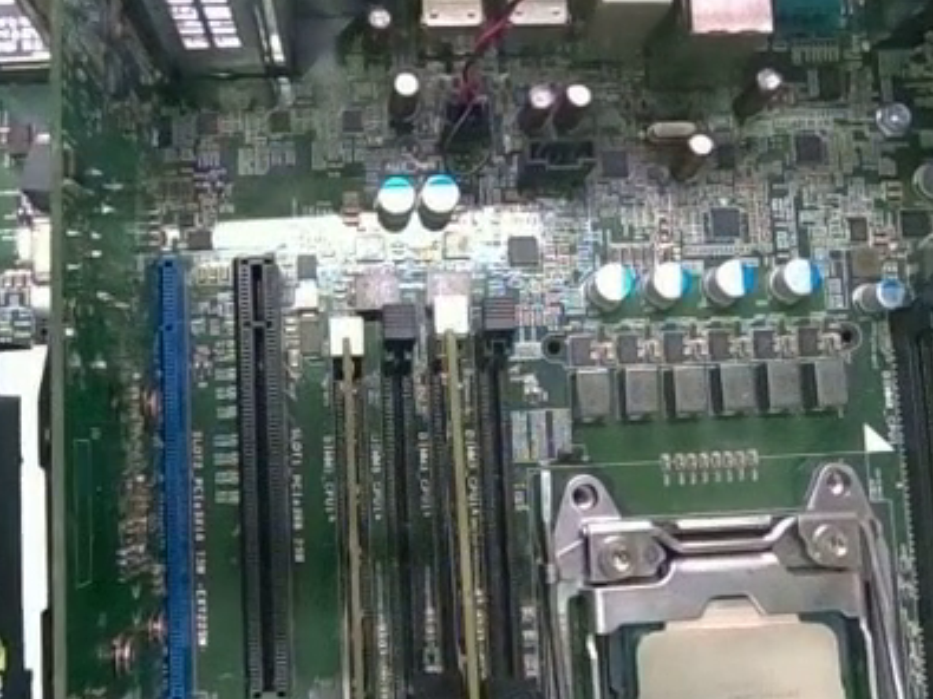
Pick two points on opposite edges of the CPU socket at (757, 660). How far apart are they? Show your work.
Real size ≈ 7.6 cm
Opposite edges: (552, 667), (906, 655)
Apparent size = √((906 - 552)² + (667 - 655)²) = 354 px
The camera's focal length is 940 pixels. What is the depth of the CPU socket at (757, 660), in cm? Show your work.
Distance = focal length · real size / apparent size = 940 · 7.6 / 354 = 20.2 cm
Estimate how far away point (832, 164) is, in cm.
21.2
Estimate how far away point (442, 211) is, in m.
0.198
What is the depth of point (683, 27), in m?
0.189
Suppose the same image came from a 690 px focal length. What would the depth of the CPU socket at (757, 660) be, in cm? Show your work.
Distance = focal length · real size / apparent size = 690 · 7.6 / 354 = 14.8 cm
